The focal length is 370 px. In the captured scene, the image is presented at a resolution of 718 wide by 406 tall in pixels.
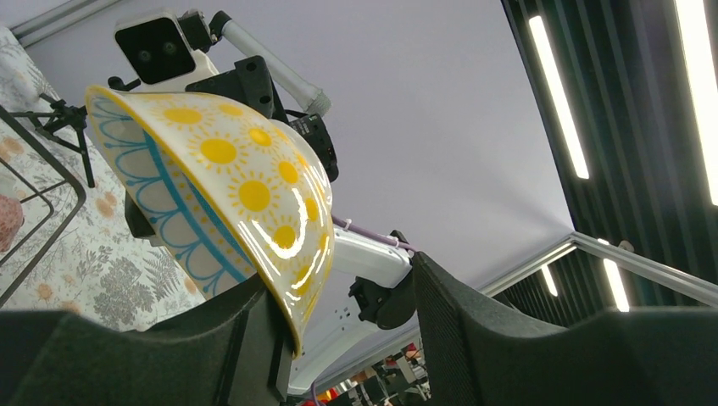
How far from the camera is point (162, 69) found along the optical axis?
10.64 inches

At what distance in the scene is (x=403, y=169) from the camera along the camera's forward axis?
90.9 cm

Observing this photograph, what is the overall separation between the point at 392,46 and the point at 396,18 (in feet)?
0.199

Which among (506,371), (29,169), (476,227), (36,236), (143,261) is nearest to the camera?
(506,371)

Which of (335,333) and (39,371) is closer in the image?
(39,371)

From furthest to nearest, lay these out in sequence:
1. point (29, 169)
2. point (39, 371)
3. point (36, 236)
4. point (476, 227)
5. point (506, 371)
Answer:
point (476, 227), point (29, 169), point (36, 236), point (506, 371), point (39, 371)

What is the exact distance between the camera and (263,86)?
253 millimetres

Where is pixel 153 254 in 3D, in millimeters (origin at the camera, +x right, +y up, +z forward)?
(-409, -103, 722)

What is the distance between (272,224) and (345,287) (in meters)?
0.888

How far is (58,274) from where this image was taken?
477 mm

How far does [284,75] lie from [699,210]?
2.435m

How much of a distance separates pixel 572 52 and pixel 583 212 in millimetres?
1311

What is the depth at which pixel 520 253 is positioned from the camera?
40.28 inches

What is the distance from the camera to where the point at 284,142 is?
0.424ft

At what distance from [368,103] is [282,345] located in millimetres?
799

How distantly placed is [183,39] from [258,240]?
227 mm

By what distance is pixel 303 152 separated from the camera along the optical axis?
0.465 ft

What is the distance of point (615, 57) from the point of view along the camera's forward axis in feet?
6.619

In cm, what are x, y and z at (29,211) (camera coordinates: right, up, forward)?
(-44.4, -1.1, 48.7)

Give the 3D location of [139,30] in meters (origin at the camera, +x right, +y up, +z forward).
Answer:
(-0.151, 0.119, 0.250)

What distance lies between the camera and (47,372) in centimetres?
3.2

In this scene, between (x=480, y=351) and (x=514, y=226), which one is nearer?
(x=480, y=351)

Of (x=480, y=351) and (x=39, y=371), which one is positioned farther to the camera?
(x=480, y=351)
